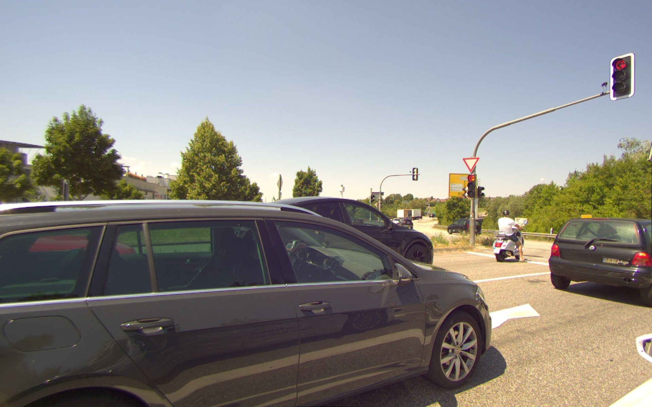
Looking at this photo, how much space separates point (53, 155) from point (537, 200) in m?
75.3

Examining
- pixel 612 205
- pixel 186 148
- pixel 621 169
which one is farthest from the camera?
pixel 621 169

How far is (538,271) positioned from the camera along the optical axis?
8.24 metres

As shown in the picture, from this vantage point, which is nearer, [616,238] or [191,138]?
[616,238]

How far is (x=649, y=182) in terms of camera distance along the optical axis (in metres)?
32.6

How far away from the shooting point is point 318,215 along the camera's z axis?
2.44 meters

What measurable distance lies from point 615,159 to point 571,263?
4795cm

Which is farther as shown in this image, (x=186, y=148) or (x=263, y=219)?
(x=186, y=148)

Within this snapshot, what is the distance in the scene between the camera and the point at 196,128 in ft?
86.5

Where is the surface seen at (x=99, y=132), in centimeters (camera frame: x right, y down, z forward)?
(-1658, -510, 2418)

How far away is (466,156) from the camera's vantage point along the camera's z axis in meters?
17.2

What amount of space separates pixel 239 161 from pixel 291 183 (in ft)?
68.3

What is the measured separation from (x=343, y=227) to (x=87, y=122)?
27.1 meters

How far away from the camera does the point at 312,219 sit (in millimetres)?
2363

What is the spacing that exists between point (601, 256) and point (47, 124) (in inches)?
1156

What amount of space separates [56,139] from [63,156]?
1.38 m

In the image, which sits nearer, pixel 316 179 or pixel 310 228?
pixel 310 228

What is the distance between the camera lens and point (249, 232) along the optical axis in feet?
6.83

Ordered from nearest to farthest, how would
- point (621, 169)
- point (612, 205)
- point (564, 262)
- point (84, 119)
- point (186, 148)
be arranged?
1. point (564, 262)
2. point (84, 119)
3. point (186, 148)
4. point (612, 205)
5. point (621, 169)

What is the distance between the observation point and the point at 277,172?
17780 millimetres

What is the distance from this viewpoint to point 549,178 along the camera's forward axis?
67.3 metres

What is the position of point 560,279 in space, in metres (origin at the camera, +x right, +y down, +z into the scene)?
(4.63, 1.41, 6.65)

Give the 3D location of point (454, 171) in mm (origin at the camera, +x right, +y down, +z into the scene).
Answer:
(19525, -5164, 51878)
